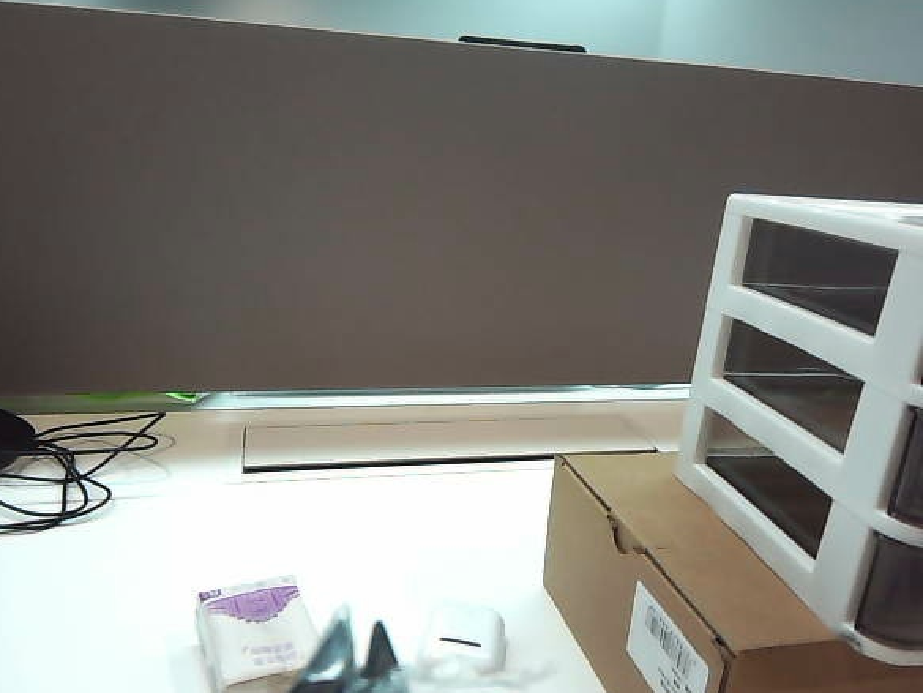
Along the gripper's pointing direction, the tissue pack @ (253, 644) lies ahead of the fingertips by 17 centimetres.
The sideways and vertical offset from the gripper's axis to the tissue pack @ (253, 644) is 8 centimetres left and 21 centimetres down.
